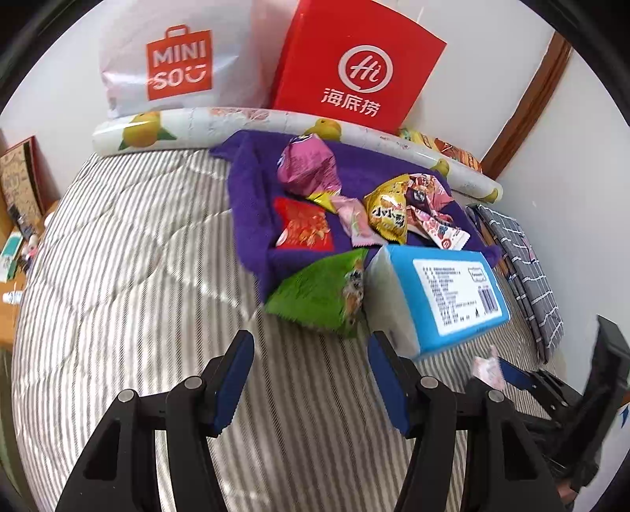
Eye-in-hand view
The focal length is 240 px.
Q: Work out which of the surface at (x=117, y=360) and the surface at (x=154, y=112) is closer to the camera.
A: The surface at (x=117, y=360).
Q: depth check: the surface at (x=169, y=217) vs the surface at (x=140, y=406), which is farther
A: The surface at (x=169, y=217).
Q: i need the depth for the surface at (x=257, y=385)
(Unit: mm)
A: Approx. 154 mm.
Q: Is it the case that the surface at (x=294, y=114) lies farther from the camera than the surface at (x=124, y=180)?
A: Yes.
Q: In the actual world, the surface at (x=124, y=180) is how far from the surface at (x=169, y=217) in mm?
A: Approx. 101 mm.
